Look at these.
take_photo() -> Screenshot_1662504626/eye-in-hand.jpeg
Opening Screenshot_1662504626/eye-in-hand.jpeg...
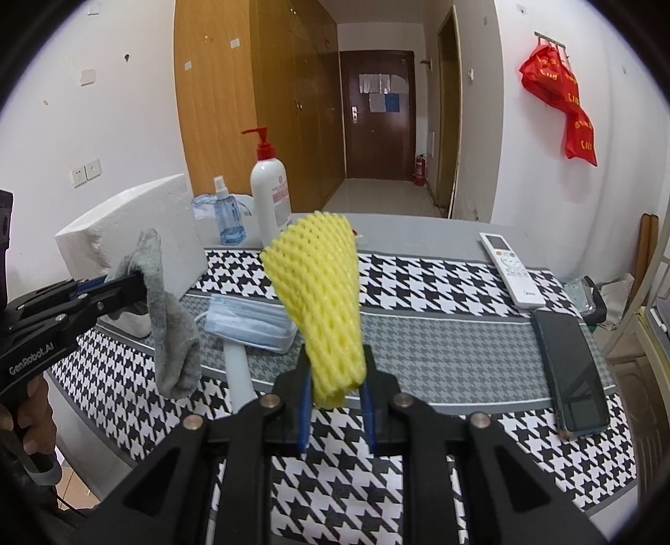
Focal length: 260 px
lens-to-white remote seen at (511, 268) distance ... 29.9 cm
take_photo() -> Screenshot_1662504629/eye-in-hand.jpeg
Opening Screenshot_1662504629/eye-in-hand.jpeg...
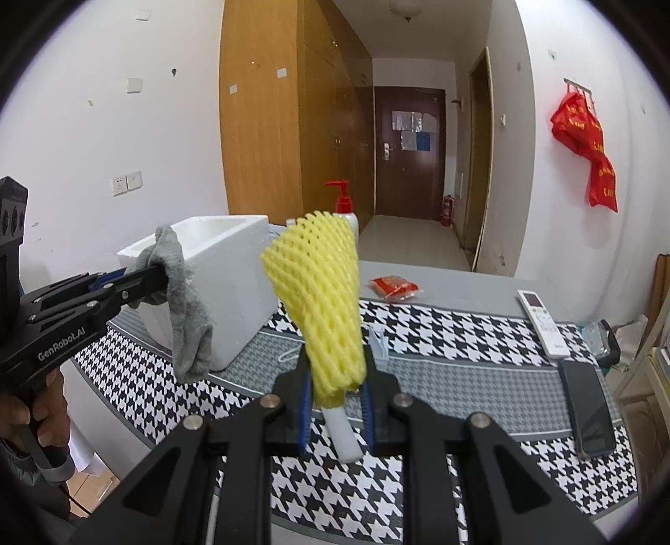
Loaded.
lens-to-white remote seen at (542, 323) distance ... 32.3 cm
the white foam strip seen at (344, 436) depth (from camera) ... 21.8 cm
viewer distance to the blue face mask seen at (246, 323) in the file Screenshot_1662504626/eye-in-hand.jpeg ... 23.3 cm
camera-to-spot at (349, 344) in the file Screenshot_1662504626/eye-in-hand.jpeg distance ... 9.7 cm
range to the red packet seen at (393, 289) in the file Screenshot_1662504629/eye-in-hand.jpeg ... 43.6 cm
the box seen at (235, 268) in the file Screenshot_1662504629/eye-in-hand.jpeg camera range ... 30.7 cm
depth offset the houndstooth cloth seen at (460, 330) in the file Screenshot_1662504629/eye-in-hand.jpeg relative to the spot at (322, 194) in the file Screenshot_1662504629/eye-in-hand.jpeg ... -139.7 cm
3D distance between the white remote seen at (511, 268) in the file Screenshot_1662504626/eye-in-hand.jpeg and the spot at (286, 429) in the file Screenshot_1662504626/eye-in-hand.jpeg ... 35.4 cm
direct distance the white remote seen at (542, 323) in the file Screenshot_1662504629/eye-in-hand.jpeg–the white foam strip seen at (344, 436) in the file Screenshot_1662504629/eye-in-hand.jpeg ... 36.4 cm
